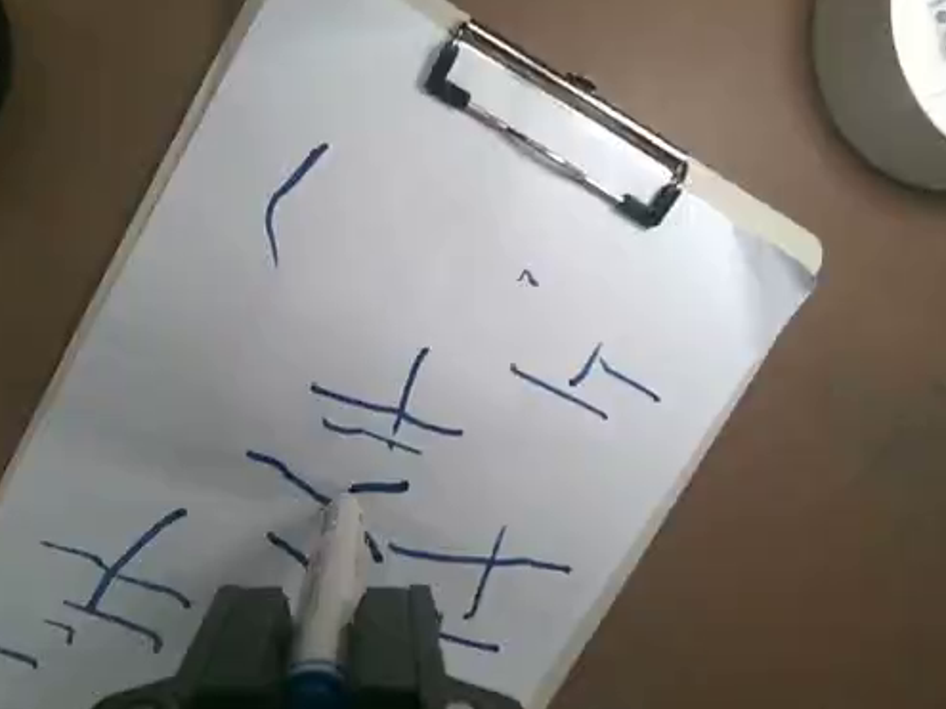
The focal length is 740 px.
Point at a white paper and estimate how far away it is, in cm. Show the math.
Location: (429, 243)
Edges: (103, 308), (597, 622)
Size in the image = √((597 - 103)² + (622 - 308)²) = 585 px
Physical size ≈ 21.7 cm
Distance from the camera = focal length · physical size / size in the image = 740 · 21.7 / 585 = 27.4 cm
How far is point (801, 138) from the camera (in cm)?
26.3
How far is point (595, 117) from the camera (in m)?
0.25
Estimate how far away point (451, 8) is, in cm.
24.8
